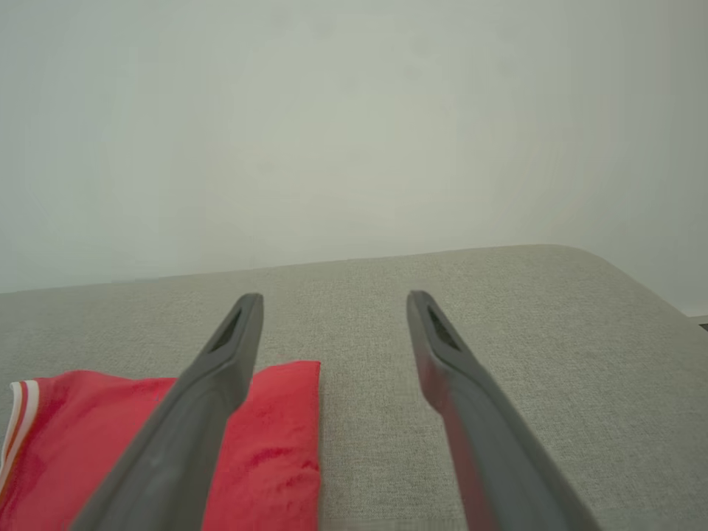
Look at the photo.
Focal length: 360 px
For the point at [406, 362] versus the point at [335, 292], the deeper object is the point at [335, 292].
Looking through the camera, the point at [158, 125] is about 0.586 meters away.
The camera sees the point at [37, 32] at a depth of 0.534 meters.
